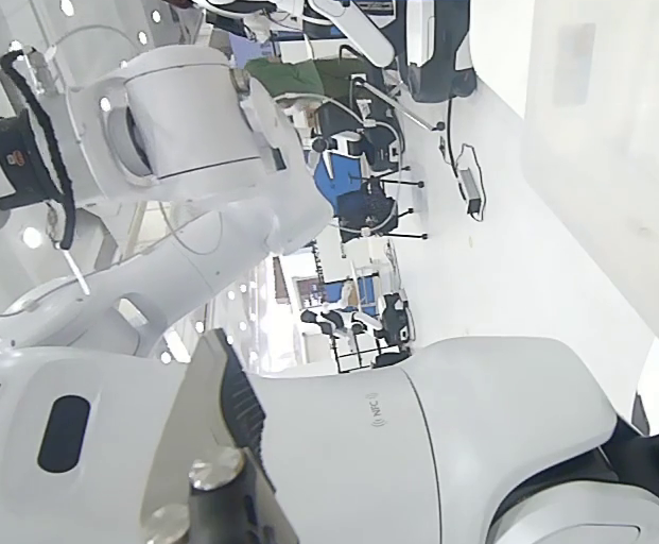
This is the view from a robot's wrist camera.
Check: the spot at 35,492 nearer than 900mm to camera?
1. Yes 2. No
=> 1
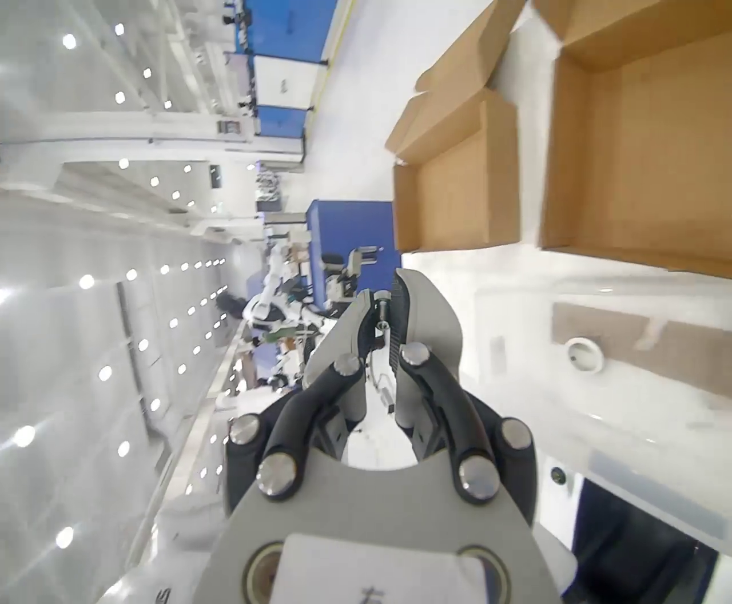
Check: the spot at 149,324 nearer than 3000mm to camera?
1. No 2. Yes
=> 1
